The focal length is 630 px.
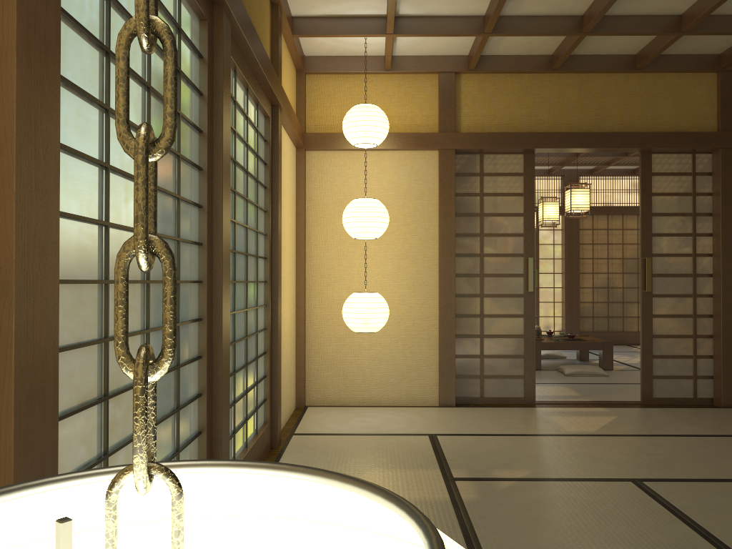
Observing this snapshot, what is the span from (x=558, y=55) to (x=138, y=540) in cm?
558

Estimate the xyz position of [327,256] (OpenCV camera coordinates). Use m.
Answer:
(-0.34, -0.15, 5.54)

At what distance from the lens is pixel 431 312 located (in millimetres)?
5527

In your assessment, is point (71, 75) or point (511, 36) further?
point (511, 36)

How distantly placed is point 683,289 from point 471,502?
3568 mm

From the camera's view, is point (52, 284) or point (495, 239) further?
point (495, 239)

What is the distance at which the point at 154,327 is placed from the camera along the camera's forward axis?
6.57 ft

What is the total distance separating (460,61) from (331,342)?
268cm

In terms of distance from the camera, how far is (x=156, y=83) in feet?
6.68

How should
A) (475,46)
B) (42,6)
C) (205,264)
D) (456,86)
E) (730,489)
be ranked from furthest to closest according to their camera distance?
(456,86)
(475,46)
(730,489)
(205,264)
(42,6)

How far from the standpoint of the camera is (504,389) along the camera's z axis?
5637mm

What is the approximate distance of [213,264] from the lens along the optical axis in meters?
2.62

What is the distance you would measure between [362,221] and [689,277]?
3074mm

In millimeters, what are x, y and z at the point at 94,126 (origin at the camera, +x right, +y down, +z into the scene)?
(-678, -370, 1579)

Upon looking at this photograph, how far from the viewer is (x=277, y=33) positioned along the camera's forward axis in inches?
164

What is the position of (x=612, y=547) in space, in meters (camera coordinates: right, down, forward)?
(1.00, 1.10, 2.56)

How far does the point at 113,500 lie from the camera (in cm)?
19

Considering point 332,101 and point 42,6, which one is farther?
point 332,101

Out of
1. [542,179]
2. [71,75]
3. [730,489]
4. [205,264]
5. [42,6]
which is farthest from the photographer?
[542,179]

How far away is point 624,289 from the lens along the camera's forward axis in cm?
1083

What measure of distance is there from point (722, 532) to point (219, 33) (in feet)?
9.82

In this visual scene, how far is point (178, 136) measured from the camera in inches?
88.3

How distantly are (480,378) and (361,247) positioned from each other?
1570 mm
